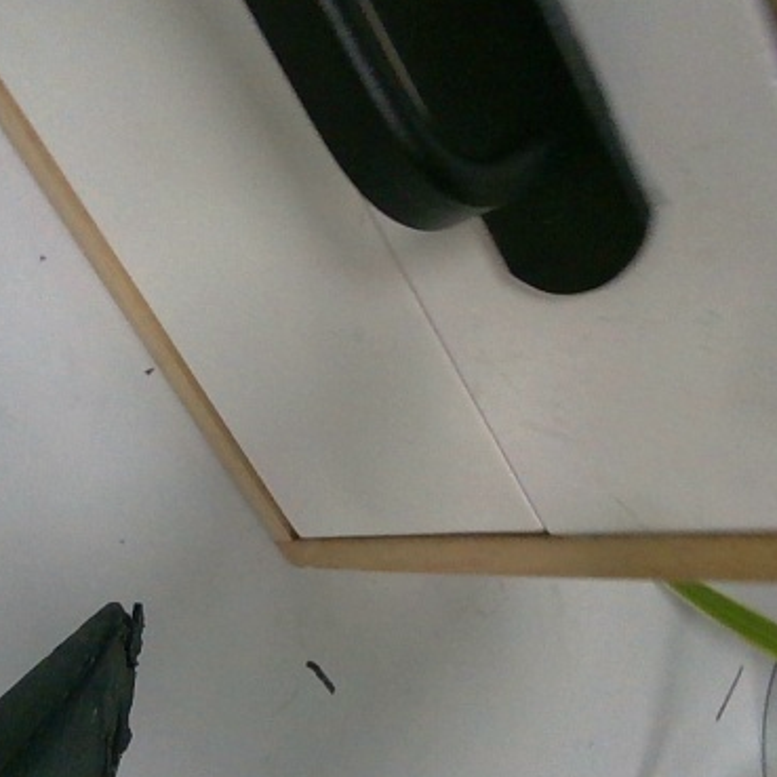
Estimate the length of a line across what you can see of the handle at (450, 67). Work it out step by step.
True span ≈ 3.7 cm
Endpoints: (322, 139), (545, 15)
Span in pixels = sqrt((545 - 322)^2 + (139 - 15)^2) = 255 px
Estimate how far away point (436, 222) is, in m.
0.121
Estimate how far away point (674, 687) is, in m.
0.415
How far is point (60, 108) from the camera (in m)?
0.216
